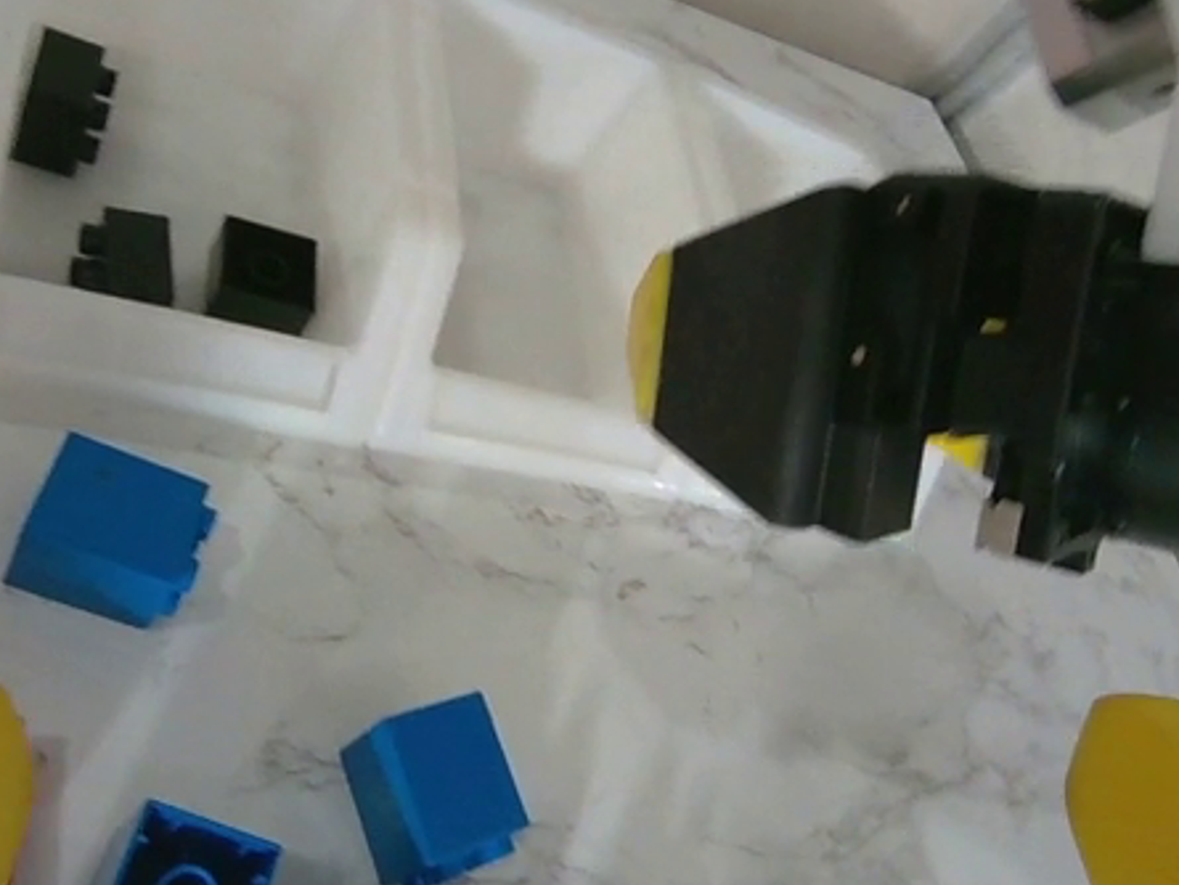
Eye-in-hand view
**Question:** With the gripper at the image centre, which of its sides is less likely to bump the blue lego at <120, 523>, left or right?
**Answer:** right

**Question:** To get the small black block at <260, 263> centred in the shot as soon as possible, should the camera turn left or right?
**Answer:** left

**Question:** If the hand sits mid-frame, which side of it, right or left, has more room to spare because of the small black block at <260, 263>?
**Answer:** right

